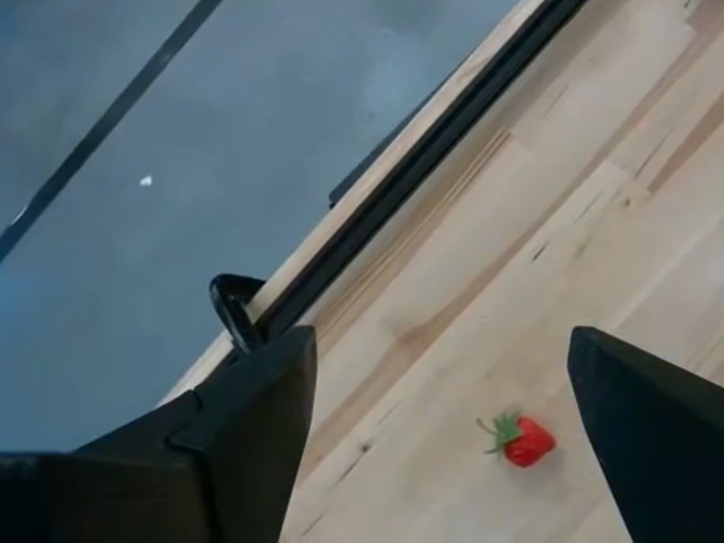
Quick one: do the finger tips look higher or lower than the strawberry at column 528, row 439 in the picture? higher
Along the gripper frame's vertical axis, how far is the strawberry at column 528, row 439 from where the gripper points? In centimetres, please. down: 17.2 centimeters
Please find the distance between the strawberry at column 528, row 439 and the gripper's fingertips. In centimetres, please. about 26.1 centimeters
